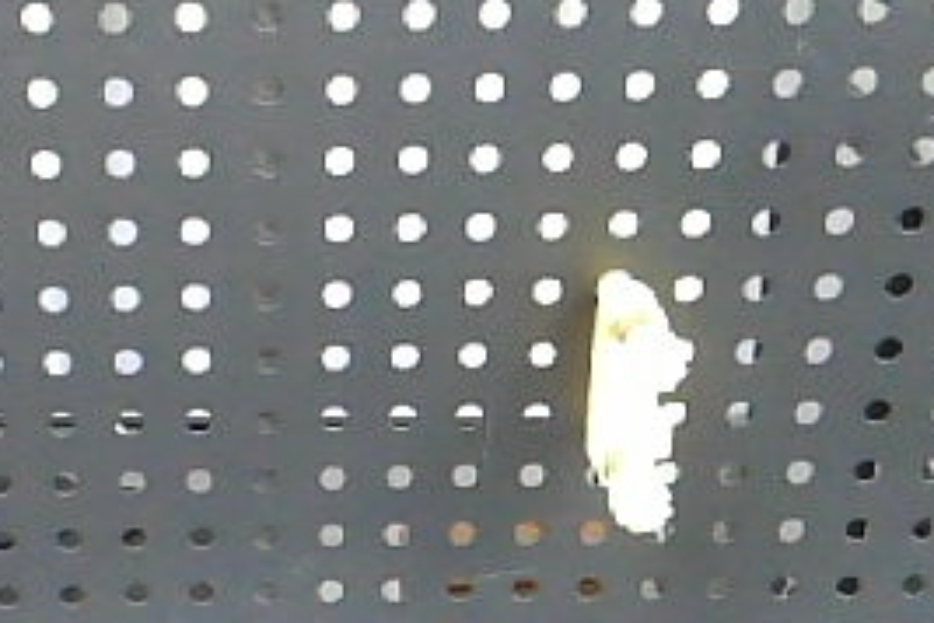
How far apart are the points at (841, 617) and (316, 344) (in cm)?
15.1
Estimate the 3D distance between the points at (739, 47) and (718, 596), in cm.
13.5
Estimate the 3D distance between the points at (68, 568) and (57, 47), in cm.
12.7
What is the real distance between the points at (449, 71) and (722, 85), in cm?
5.9
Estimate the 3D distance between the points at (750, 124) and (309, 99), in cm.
9.5
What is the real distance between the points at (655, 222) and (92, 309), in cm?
12.7
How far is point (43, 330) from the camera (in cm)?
38.9
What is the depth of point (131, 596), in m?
0.420
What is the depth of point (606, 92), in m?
0.365
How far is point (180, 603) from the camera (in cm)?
42.2
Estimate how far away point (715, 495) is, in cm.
41.1
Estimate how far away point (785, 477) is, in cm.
40.9
